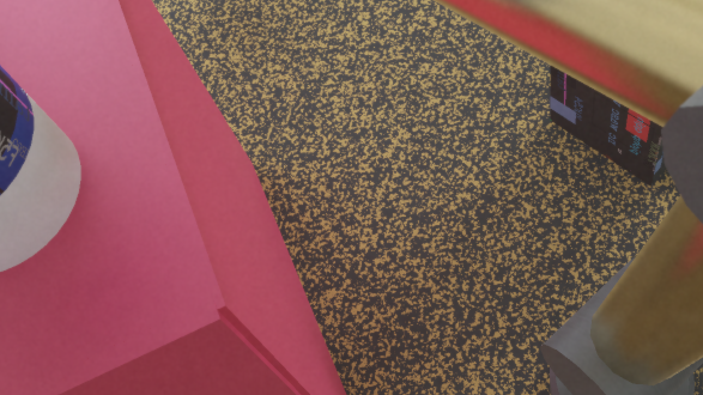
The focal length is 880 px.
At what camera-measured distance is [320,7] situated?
2.689ft

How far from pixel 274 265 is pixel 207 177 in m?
0.14

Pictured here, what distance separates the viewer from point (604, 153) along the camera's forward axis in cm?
69.2

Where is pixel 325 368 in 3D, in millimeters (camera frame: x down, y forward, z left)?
(113, 590, 17)

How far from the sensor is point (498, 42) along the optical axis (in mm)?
763

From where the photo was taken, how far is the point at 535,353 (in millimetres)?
637

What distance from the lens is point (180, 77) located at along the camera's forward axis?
1.734 feet

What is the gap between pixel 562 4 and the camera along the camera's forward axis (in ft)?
0.84

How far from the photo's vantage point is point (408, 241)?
2.285ft

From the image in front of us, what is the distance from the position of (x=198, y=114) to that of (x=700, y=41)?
14.07 inches

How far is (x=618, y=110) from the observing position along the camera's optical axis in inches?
24.59

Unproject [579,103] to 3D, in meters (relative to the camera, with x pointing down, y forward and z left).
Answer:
(-0.071, 0.660, -0.173)

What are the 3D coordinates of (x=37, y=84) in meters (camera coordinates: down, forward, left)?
(-0.052, 0.410, 0.145)

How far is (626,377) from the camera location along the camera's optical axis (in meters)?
0.48
